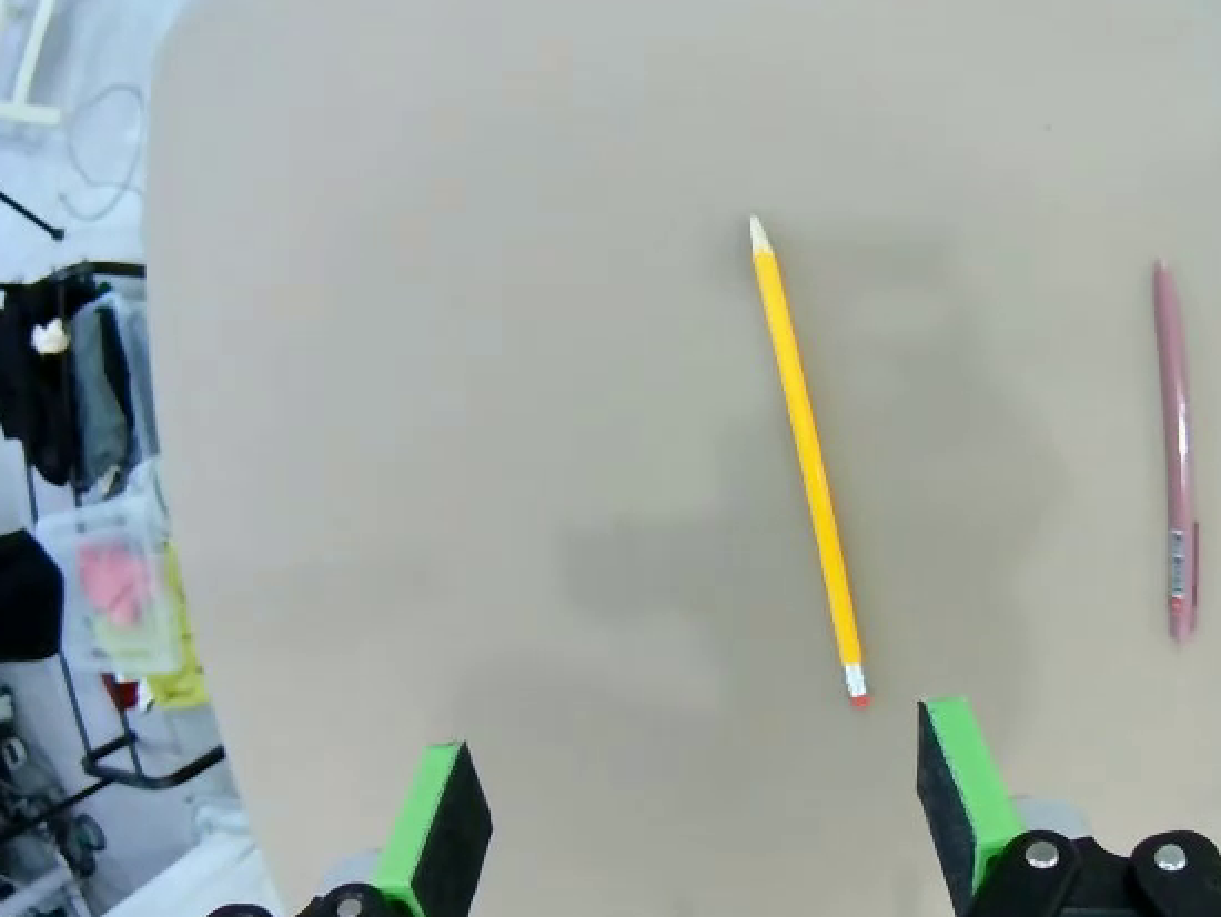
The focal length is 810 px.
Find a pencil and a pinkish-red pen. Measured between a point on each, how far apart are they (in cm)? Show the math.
Pencil: pixel (764, 263), depth ≈ 27.3 cm
Pinkish-red pen: pixel (1164, 296), depth ≈ 25.0 cm
Offset in the image plane ≈ 14.6 cm
Depth offset = 27.3 - 25.0 = 2.3 cm
Total distance = sqrt(offset in the image plane^2 + depth offset^2) = sqrt(14.6^2 + 2.3^2) = 14.8 cm
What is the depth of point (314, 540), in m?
0.34
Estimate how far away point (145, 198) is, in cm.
32.8
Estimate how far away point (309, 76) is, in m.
0.30
